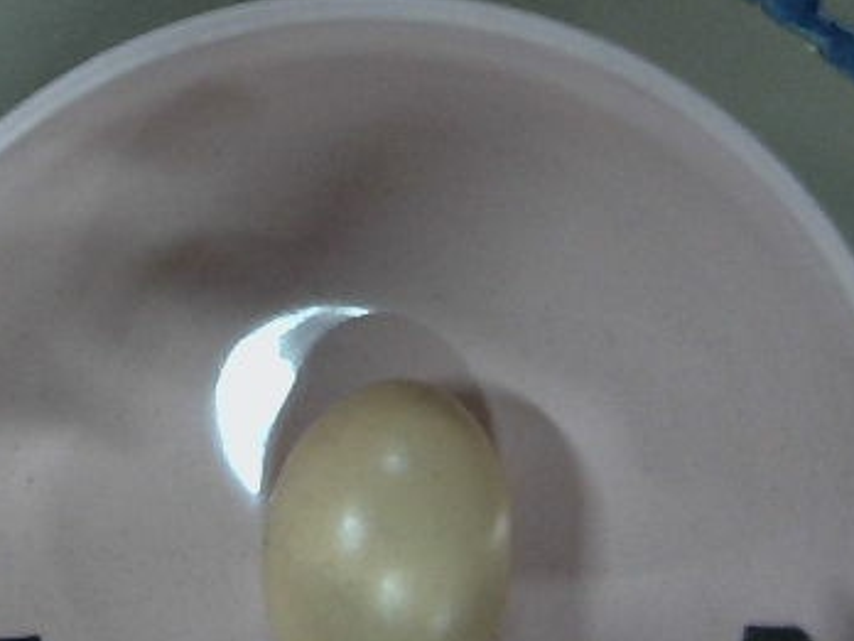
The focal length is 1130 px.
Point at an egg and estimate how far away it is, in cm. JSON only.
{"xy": [384, 539], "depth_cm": 18.2}
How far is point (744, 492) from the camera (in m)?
0.18
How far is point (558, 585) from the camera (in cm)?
20.8
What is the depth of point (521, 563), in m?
0.21
